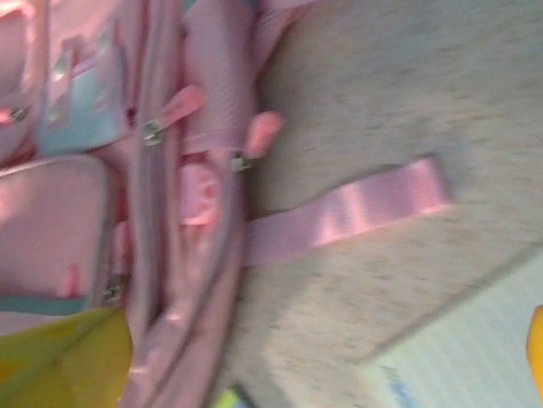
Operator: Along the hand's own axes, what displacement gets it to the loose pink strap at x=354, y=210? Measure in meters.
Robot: right: 0.015 m, down: 0.052 m, forward: 0.128 m
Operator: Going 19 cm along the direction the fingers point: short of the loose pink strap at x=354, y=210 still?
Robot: no
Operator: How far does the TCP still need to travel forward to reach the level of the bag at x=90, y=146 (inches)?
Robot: approx. 7.7 in
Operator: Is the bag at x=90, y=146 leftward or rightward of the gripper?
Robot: left
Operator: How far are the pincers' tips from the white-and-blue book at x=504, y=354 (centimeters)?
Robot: approx. 13.0 cm
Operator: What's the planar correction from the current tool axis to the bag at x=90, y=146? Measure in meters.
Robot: left: 0.153 m, down: 0.048 m
